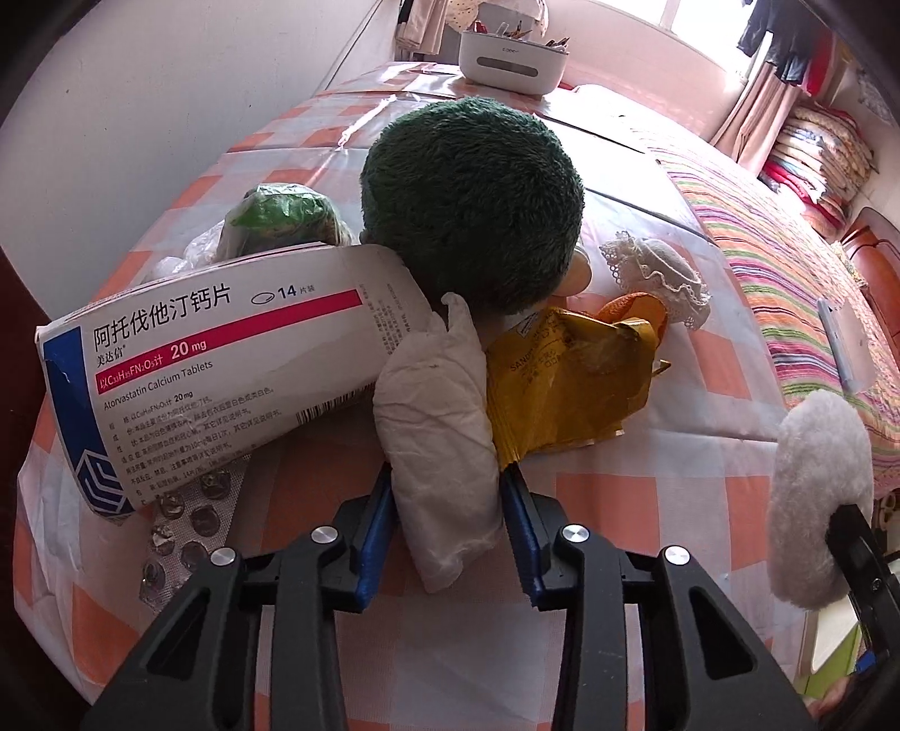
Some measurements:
- Judging from the image, how far is the crumpled tissue at pixel (436,427) from the medicine box at pixel (224,370) (millimetres)?
- about 69 millimeters
- What's the minimum gripper opening that fits around the crumpled tissue (millimetres)?
- about 33 millimeters
